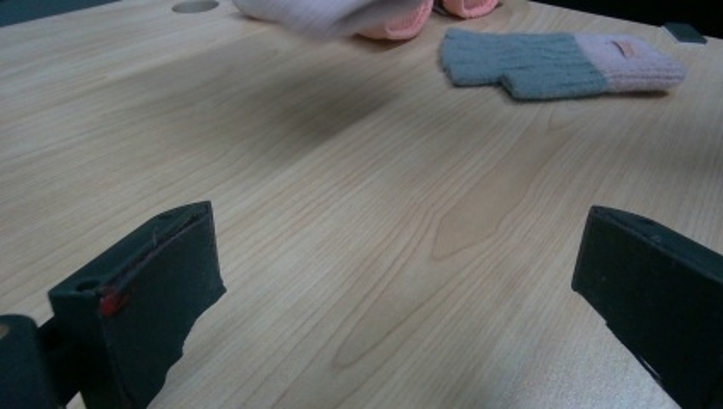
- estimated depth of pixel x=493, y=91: 26.0 cm
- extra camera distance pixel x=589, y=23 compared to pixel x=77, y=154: 15.0 cm
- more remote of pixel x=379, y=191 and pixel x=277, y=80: pixel x=277, y=80
